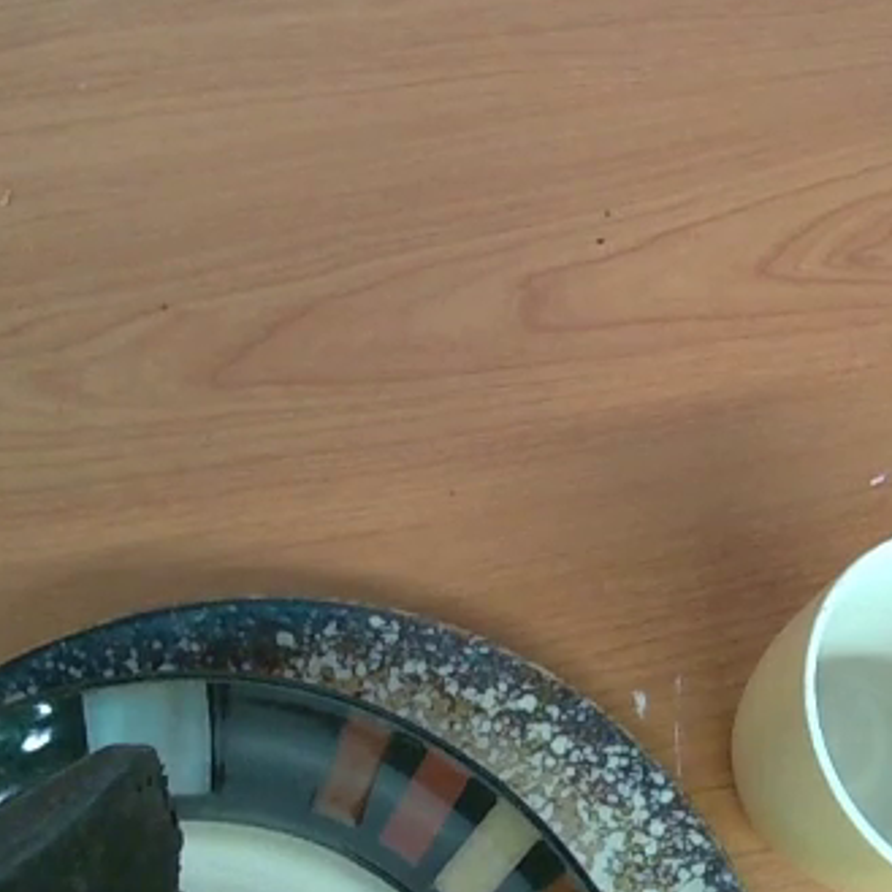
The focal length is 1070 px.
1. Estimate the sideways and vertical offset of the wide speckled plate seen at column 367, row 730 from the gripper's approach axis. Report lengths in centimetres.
left: 4.8 centimetres, down: 9.4 centimetres
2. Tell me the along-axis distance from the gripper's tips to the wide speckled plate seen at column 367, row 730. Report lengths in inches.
4.6 inches
